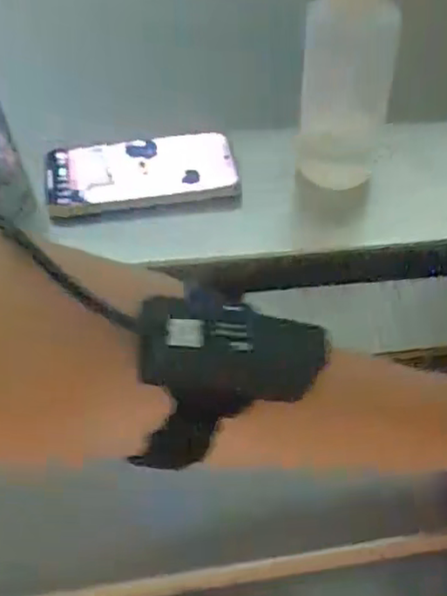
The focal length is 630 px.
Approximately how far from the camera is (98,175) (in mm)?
569

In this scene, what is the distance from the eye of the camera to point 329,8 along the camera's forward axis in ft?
1.59

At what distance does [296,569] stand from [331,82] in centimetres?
40.6

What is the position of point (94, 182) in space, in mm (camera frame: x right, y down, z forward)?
(-105, -93, 562)

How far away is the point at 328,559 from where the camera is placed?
1.314ft

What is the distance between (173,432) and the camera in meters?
0.28

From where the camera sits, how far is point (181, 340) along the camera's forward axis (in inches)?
9.13

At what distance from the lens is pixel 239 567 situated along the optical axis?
0.40 m

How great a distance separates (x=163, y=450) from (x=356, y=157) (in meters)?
0.37

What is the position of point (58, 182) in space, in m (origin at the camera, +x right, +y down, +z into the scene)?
(-0.136, -0.094, 0.570)

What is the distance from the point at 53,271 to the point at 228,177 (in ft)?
1.13

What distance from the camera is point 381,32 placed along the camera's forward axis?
1.683ft

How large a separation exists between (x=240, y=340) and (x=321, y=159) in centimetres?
37.9

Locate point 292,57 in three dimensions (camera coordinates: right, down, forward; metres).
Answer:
(0.059, -0.195, 0.543)

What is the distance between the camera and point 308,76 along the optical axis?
21.79 inches

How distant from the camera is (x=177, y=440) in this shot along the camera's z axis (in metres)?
0.28
